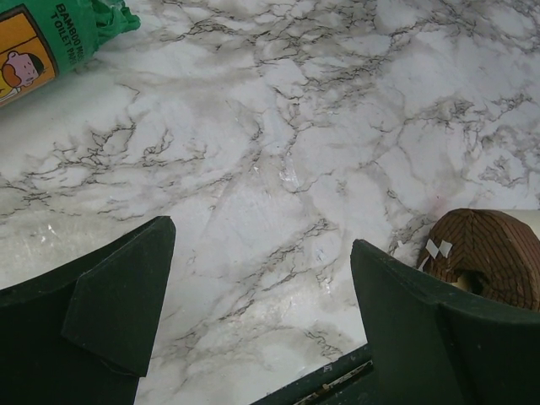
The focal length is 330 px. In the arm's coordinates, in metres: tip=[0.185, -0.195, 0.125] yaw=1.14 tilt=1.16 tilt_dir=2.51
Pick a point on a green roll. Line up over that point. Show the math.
Green roll: at (47, 35)
Going straight down, the gripper lands at: (203, 264)
Gap right in the picture ≈ -0.104 m
Gap up in the picture ≈ 0.111 m
Picture right, in the arm's axes = (cos(yaw), sin(yaw)) = (cos(1.14), sin(1.14)) = (0.418, 0.909)
Picture up, in the arm's axes = (-sin(yaw), cos(yaw)) = (-0.909, 0.418)
Move = gap right · picture right + gap up · picture up = -0.104 · (0.418, 0.909) + 0.111 · (-0.909, 0.418) = (-0.144, -0.048) m
New position = tip + move = (0.185, -0.195) + (-0.144, -0.048) = (0.041, -0.243) m
Length of the move = √((-0.144)² + (-0.048)²) = 0.152 m
Lined up already (within 0.02 m)? 0.152 ≥ 0.02, so no
